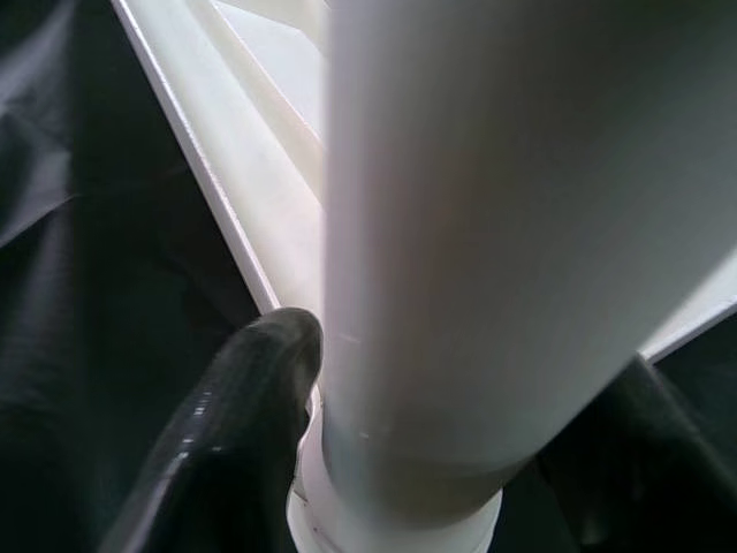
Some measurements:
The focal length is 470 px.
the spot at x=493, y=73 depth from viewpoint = 6.5 cm
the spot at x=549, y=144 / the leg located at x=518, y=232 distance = 1.2 cm
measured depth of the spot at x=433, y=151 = 7.7 cm
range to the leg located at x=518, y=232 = 6.7 cm
